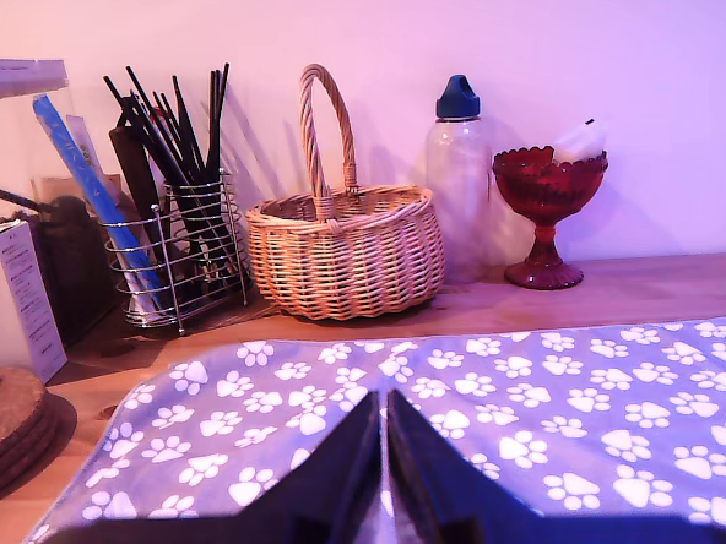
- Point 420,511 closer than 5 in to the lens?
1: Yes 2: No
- 1
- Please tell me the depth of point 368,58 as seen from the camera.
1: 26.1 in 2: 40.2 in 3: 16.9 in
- 1
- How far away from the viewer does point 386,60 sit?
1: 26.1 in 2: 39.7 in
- 1
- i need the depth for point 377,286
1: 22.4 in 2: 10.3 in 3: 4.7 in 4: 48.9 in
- 1
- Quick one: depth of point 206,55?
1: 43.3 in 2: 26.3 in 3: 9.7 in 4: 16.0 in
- 2
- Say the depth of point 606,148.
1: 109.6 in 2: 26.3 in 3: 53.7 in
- 2
